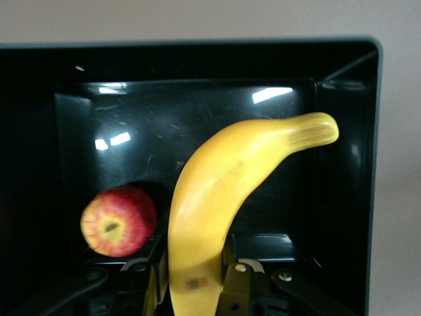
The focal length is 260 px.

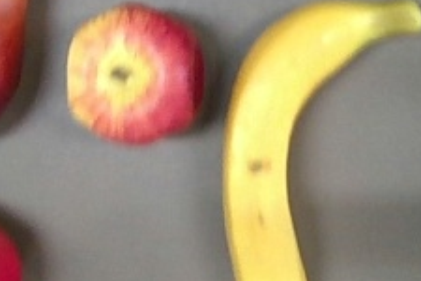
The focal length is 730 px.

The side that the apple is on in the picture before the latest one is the left.
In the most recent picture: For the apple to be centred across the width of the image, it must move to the right.
